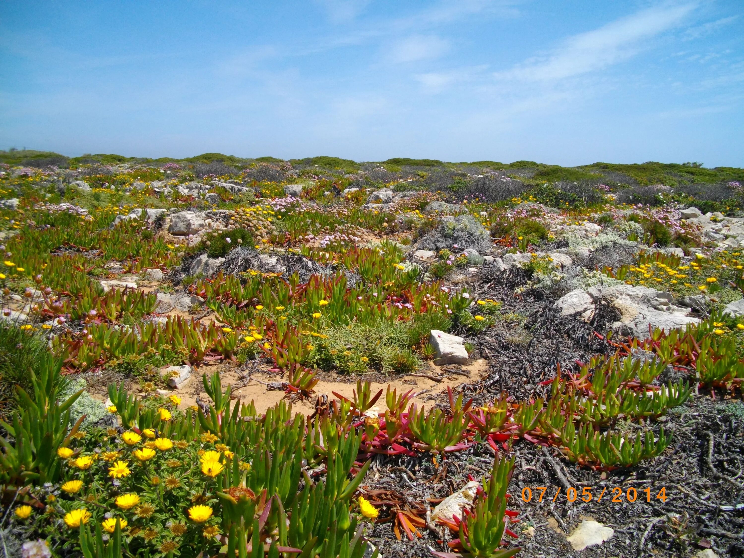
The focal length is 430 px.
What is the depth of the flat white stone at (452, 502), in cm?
236.5
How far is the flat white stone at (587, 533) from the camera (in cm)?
223.6
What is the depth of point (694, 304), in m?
5.406
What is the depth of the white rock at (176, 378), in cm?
370.7
